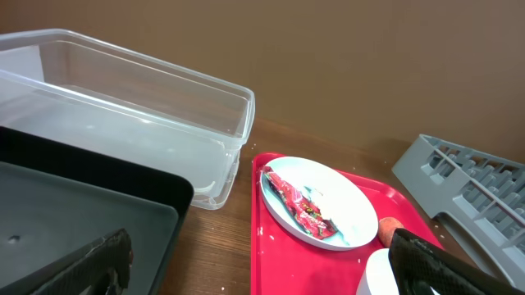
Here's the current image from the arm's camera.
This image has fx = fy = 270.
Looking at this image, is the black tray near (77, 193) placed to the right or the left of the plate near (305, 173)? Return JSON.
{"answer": "left"}

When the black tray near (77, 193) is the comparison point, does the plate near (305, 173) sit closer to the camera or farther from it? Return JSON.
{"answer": "farther"}

